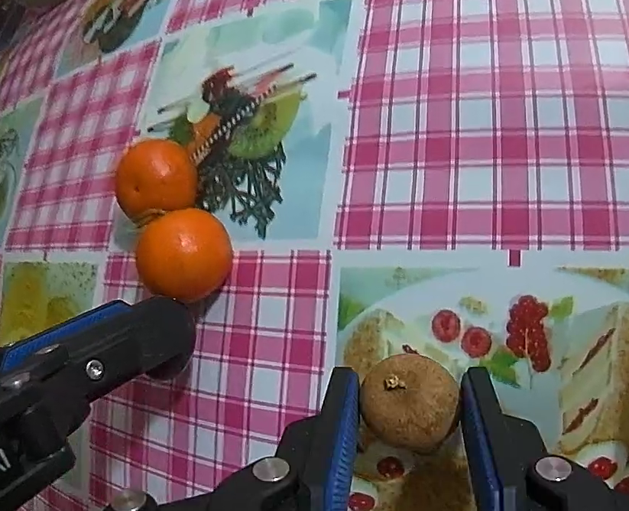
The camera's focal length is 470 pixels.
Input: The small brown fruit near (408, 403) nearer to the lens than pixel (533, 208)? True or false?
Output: True.
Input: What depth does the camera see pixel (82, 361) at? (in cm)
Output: Around 10.5cm.
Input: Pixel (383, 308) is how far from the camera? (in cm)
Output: Around 14.8cm.
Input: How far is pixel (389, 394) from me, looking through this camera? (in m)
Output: Around 0.108m.
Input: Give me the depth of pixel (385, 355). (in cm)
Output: Around 14.5cm.
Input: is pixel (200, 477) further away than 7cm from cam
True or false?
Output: True.
